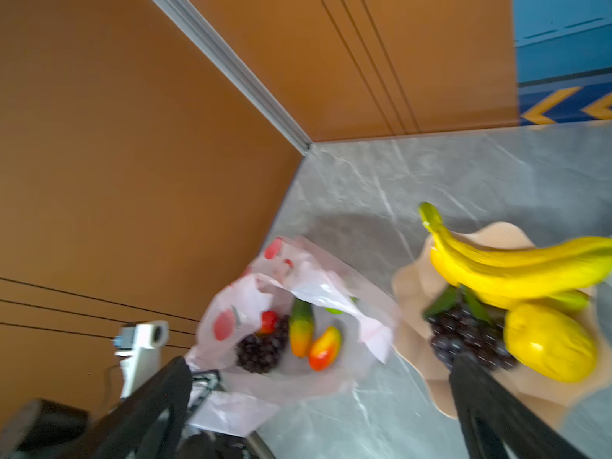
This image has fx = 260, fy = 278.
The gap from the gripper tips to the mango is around 42.8 cm.
